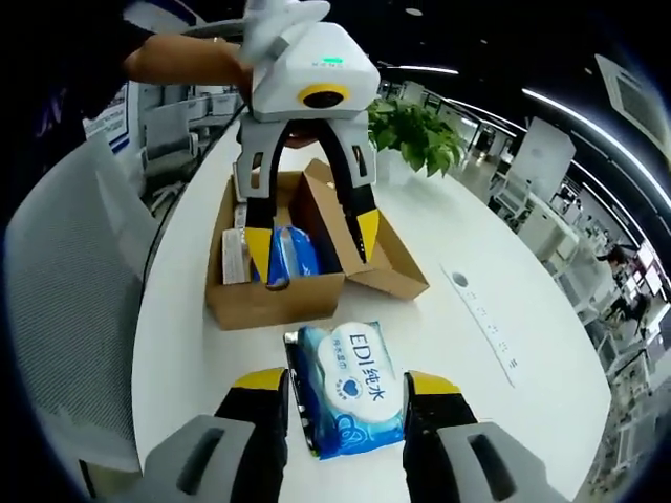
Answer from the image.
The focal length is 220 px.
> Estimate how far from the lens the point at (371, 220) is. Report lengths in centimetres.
approximately 18.0 centimetres
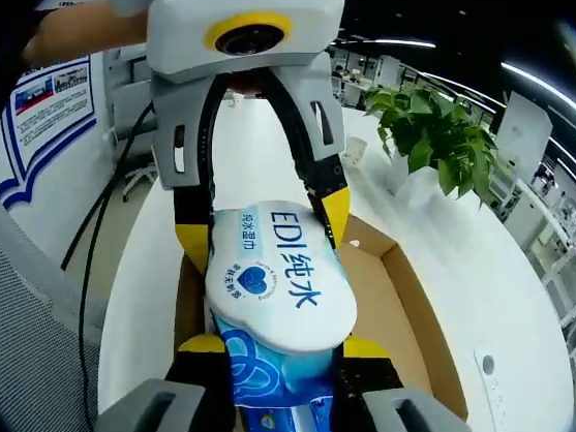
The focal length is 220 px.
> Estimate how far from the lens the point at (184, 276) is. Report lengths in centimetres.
approximately 19.7 centimetres
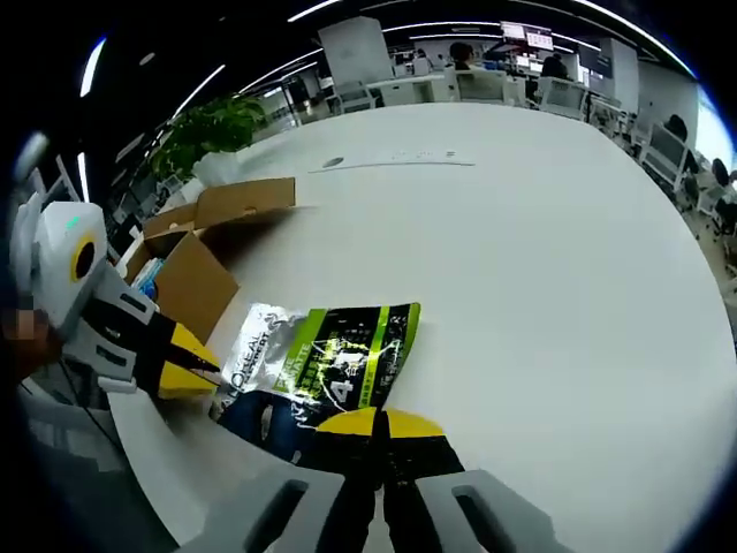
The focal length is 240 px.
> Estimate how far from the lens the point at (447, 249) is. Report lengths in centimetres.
approximately 20.4 centimetres
